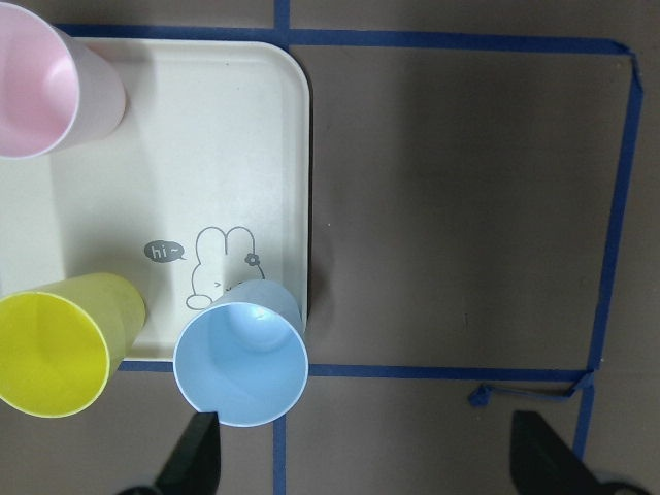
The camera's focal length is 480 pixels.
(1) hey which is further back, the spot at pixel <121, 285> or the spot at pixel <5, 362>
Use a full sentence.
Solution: Between the spot at pixel <121, 285> and the spot at pixel <5, 362>, the one lying at greater depth is the spot at pixel <121, 285>.
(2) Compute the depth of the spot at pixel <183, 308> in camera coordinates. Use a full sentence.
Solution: The z-distance from the camera to the spot at pixel <183, 308> is 0.354 m.
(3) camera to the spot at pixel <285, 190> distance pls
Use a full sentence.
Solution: The spot at pixel <285, 190> sits 0.333 m from the camera.
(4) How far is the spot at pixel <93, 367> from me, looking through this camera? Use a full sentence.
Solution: The camera sees the spot at pixel <93, 367> at a depth of 0.309 m.
